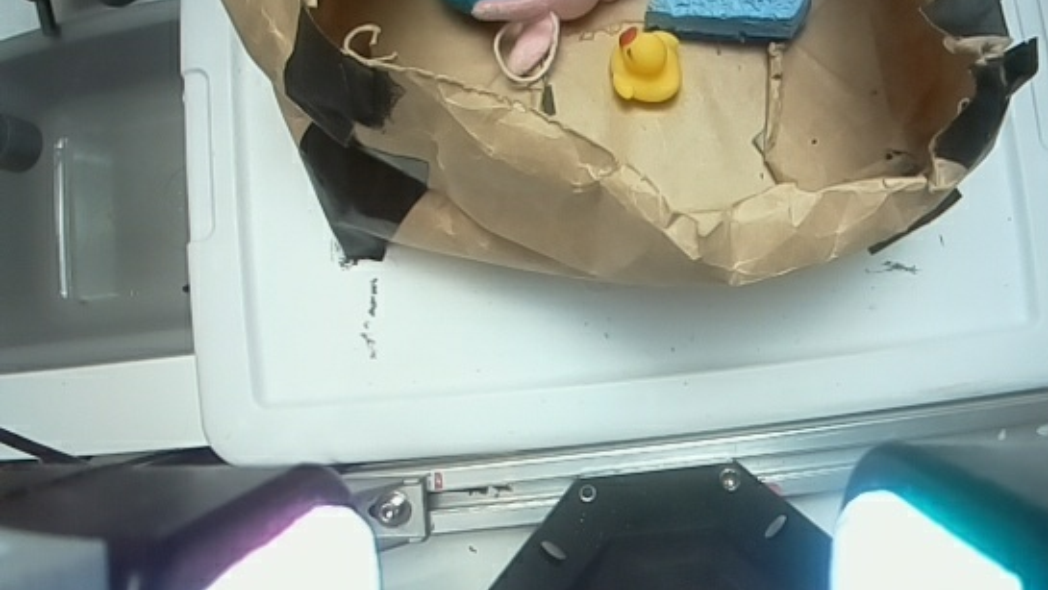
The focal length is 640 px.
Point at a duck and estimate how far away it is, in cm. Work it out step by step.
Pixel: (647, 73)
Endpoints: (647, 31), (647, 102)
Size in pixels = 102 - 31 = 71 px
Actual size ≈ 3.0 cm
Depth = focal length * actual size / size in pixels = 640 * 3.0 / 71 = 27.0 cm
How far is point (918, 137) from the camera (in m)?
0.257
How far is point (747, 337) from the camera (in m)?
0.277
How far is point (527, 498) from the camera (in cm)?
27.4
